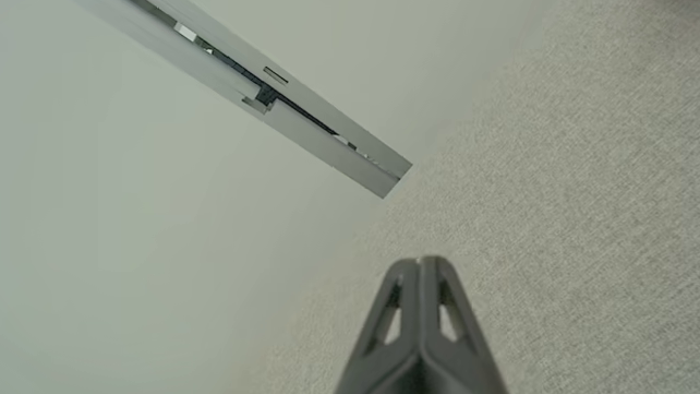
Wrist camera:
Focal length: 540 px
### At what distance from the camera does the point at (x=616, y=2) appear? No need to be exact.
0.34 m

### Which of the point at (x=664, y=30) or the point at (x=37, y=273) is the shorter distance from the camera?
the point at (x=664, y=30)

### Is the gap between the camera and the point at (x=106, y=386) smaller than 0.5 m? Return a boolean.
false

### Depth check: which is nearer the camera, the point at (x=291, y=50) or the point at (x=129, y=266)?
the point at (x=291, y=50)

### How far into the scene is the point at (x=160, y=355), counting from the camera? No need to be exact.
1.01 m

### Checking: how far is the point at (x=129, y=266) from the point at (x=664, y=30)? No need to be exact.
0.86 m

